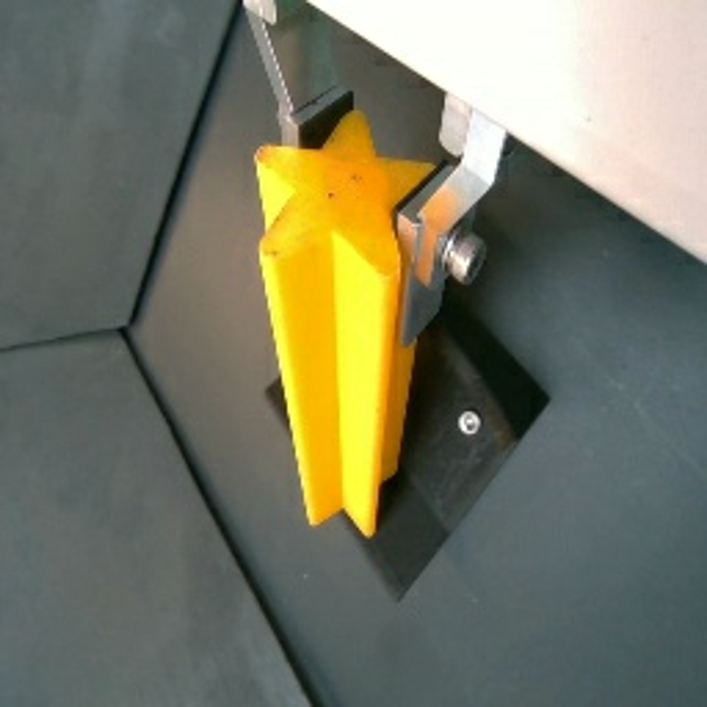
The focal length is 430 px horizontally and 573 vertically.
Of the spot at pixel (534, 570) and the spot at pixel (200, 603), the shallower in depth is the spot at pixel (534, 570).
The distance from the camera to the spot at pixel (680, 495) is 185 mm.
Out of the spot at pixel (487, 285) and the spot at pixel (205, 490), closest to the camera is the spot at pixel (487, 285).
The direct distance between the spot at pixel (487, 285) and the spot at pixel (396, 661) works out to 182 mm.
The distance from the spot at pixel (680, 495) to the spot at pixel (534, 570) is 70 mm.
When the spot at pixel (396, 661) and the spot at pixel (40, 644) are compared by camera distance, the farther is the spot at pixel (40, 644).
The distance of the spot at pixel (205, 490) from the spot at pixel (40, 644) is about 139 mm.
